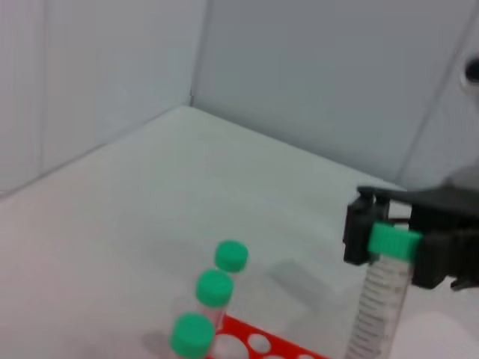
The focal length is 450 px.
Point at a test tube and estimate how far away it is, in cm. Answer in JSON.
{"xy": [191, 336], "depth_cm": 22.4}
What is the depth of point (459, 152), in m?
0.730
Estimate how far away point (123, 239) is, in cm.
45.4
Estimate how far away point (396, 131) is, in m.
0.745
